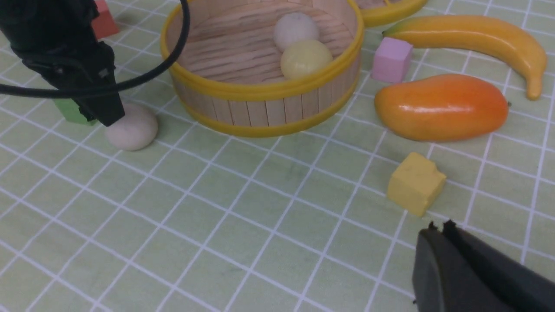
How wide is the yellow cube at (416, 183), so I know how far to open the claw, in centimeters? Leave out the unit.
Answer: 4.1
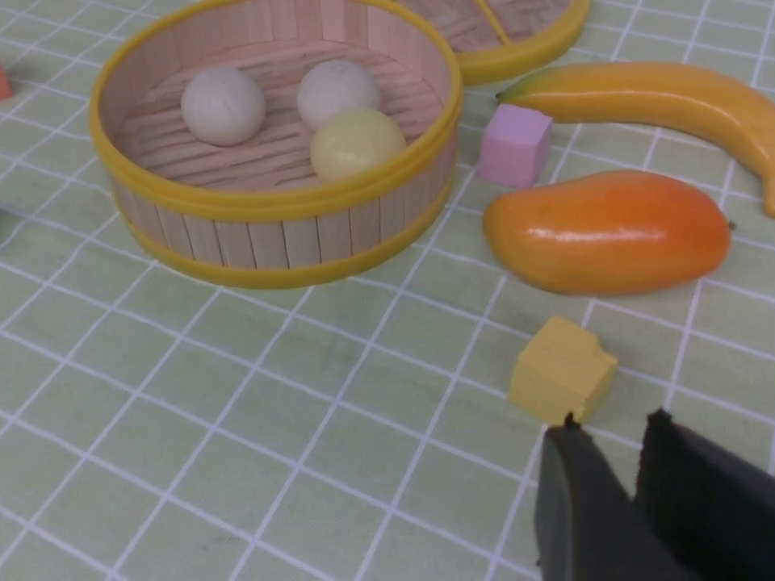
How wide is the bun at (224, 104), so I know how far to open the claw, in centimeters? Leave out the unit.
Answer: 5.3
